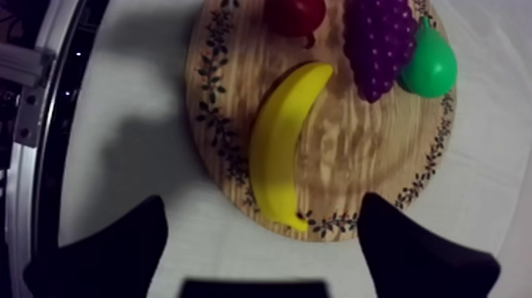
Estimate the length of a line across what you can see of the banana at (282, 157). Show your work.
Physical span ≈ 12.5 cm
Edge pixels: (272, 219), (298, 68)
Apparent span = √((298 − 272)² + (219 − 68)²) = 153 px
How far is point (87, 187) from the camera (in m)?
0.223
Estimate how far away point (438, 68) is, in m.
0.254
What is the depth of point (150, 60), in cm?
22.4
